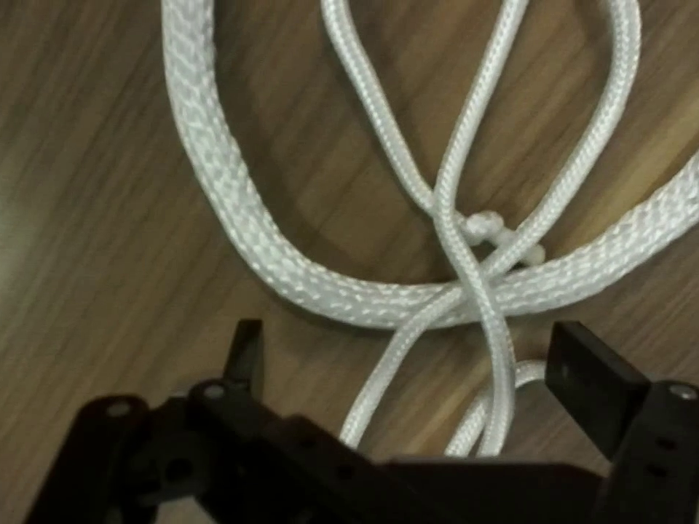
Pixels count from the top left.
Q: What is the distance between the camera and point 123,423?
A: The camera is separated from point 123,423 by 99 millimeters.
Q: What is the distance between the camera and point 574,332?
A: The camera is separated from point 574,332 by 152 millimeters.
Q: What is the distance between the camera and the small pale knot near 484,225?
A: The camera is separated from the small pale knot near 484,225 by 165 millimeters.
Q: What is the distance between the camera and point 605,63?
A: The camera is separated from point 605,63 by 164 millimeters.
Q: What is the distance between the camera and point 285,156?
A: The camera is separated from point 285,156 by 159 millimeters.
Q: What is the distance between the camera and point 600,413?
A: The camera is separated from point 600,413 by 137 millimeters.
